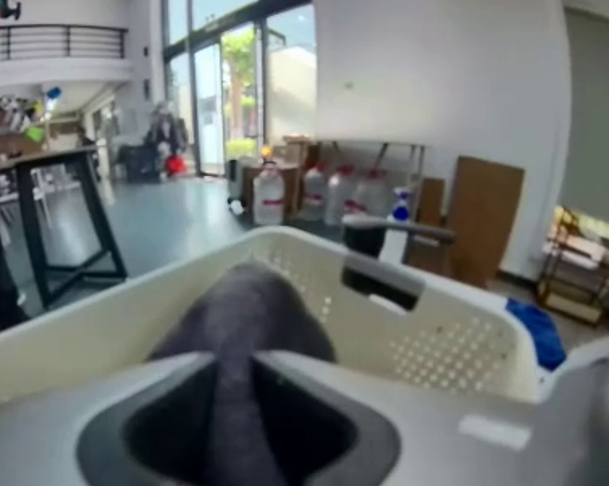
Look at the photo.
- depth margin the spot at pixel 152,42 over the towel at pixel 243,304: 3.0 metres
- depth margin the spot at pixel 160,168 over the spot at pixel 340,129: 1.4 metres
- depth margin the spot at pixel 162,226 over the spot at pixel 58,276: 1.0 metres
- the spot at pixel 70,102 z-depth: 3.0 metres
